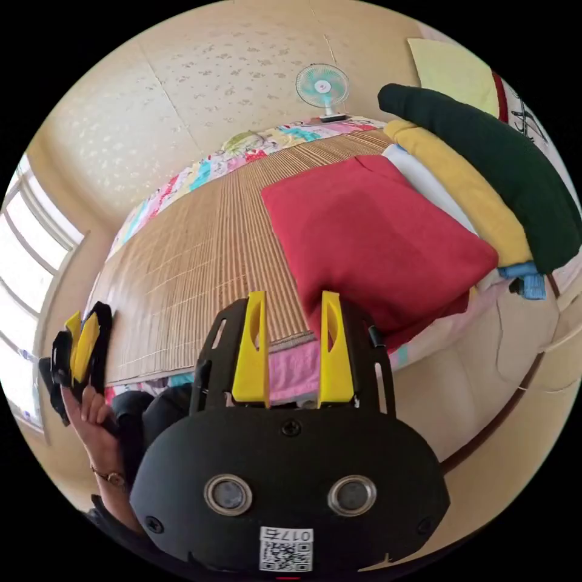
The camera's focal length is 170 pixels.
closer to camera (pixel <424, 292> vs pixel <258, 238>):
pixel <424, 292>
farther item, pixel <230, 151> vs pixel <209, 259>:
pixel <230, 151>
nearer of pixel <271, 284> and pixel <191, 165>:
pixel <271, 284>
pixel <353, 258> distance from viewpoint:
18 cm
